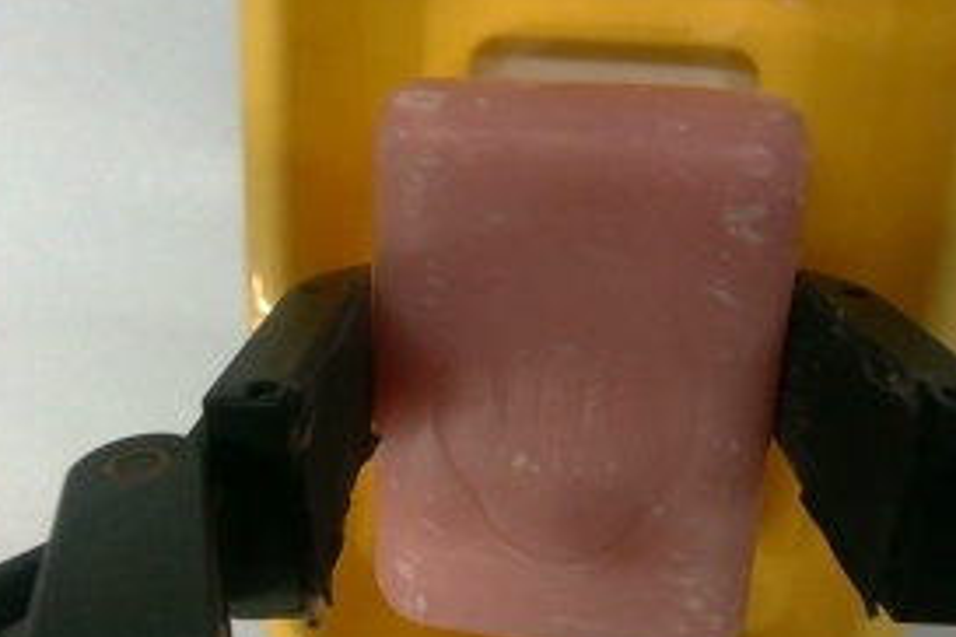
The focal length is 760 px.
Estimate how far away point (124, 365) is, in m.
0.151
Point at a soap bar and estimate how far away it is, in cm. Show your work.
Position in the image: (586, 204)
Edges: (375, 335), (775, 385)
Span in pixels = sqrt((775 - 375)^2 + (385 - 335)^2) = 403 px
True span: about 4.3 cm
Distance = focal length * true span / span in pixels = 760 * 4.3 / 403 = 8.1 cm
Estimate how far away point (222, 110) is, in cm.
13.4
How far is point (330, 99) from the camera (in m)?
0.104
